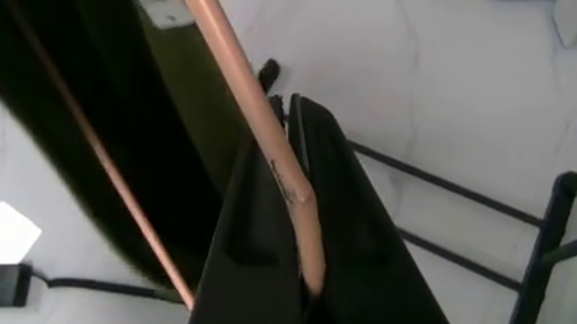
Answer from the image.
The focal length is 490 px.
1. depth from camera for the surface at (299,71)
1.266 m from the camera.
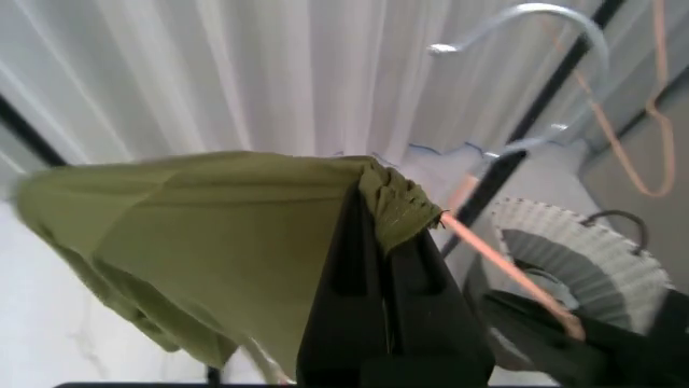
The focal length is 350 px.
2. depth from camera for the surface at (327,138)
1.413 m from the camera.
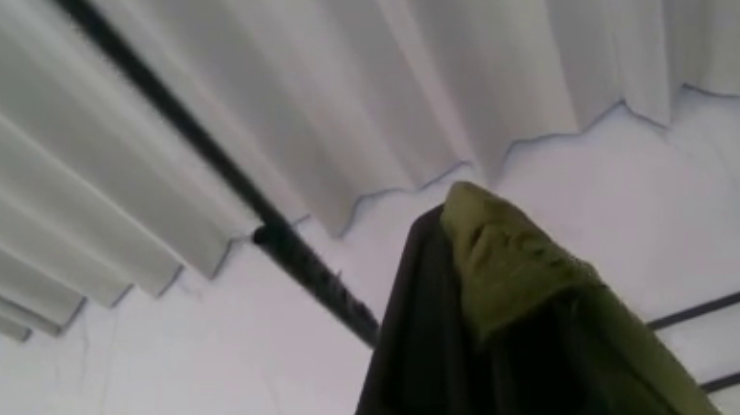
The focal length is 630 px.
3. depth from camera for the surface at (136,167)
1.464 m from the camera.
